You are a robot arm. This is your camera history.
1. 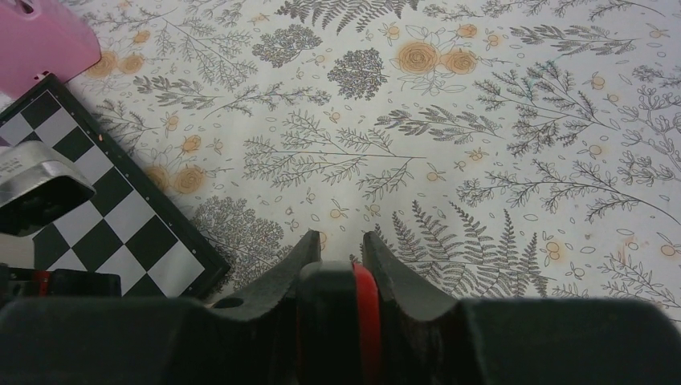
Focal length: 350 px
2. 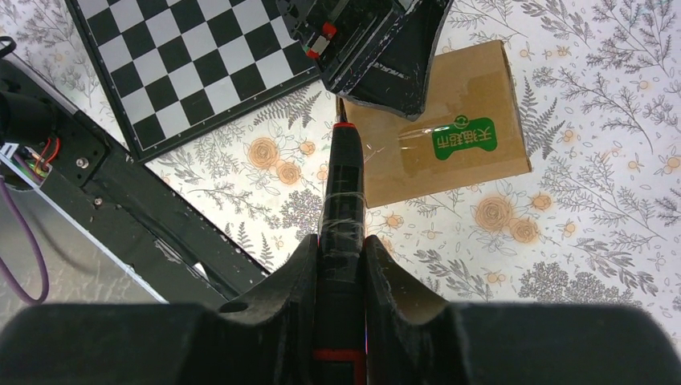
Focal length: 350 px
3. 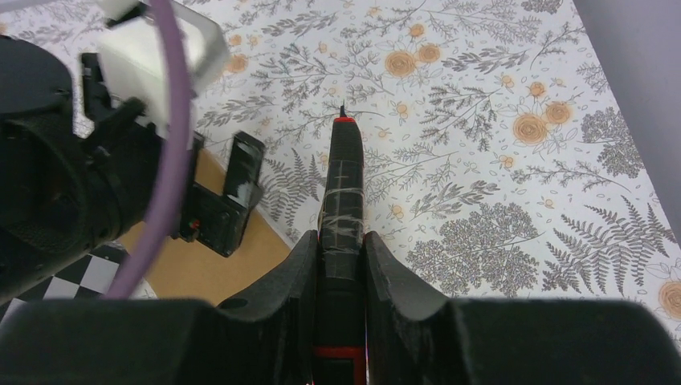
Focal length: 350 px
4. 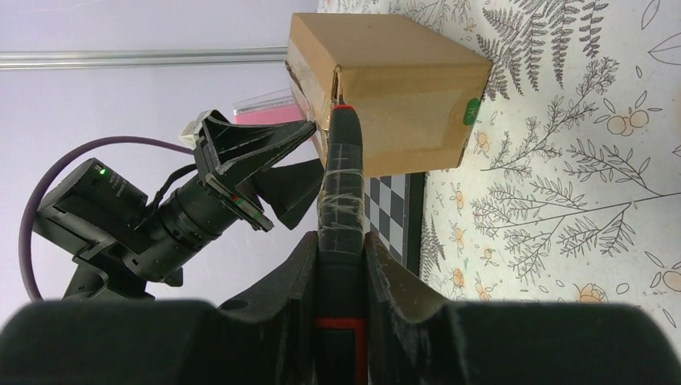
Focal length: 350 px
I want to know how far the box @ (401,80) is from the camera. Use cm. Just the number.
23.6
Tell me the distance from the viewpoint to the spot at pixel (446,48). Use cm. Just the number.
27.3
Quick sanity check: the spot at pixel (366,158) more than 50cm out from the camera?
no
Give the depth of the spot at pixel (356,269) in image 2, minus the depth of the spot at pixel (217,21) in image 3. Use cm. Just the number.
-39.9
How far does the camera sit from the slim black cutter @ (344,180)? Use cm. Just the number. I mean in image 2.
15.1
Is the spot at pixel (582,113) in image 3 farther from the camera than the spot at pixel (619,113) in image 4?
yes
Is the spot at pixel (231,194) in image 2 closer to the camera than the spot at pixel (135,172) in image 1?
no
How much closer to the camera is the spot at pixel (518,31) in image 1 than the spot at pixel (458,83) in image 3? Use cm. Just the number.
10.9
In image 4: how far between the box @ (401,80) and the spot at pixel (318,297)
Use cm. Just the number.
19.4
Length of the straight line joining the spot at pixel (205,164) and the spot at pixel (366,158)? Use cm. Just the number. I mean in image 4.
13.8
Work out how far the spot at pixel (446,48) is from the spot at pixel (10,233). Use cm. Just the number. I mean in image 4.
98.2
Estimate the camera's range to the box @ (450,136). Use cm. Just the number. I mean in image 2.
23.8
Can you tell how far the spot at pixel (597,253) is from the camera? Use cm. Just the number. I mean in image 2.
40.2
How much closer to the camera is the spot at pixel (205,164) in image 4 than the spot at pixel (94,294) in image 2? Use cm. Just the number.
18.1
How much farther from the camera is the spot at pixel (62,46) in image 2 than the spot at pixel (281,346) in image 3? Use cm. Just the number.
39.7
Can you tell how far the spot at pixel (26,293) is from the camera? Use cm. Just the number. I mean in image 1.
17.1
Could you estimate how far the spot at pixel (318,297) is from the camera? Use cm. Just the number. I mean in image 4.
7.8
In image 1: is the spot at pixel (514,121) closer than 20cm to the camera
no
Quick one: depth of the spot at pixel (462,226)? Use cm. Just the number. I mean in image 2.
41.8
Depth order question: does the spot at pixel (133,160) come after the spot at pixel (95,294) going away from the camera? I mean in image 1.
yes
